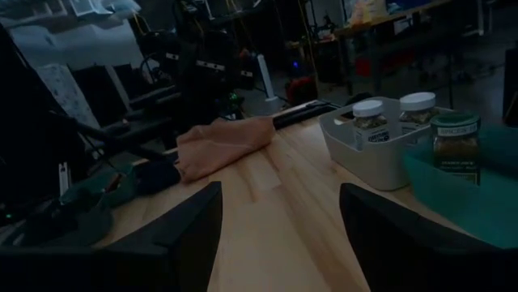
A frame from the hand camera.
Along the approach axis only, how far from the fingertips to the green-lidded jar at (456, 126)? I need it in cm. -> The fingertips would draw even with the green-lidded jar at (456, 126) after a forward move of 16.6 cm.
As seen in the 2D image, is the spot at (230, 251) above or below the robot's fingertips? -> In the 2D image, the spot at (230, 251) is below the robot's fingertips.
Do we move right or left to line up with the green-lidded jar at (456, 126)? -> To line up with the green-lidded jar at (456, 126), the gripper must shift right.
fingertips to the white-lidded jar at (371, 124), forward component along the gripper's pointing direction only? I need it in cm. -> The fingertips would draw even with the white-lidded jar at (371, 124) after a forward move of 29.1 cm.
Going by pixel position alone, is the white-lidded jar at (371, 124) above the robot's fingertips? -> Yep.
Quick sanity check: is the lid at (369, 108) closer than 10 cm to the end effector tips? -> nope
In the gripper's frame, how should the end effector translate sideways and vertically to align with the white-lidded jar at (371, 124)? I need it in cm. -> Aligning the claw with the white-lidded jar at (371, 124) in gripper coordinates takes 15.6 cm right and 5.2 cm down.
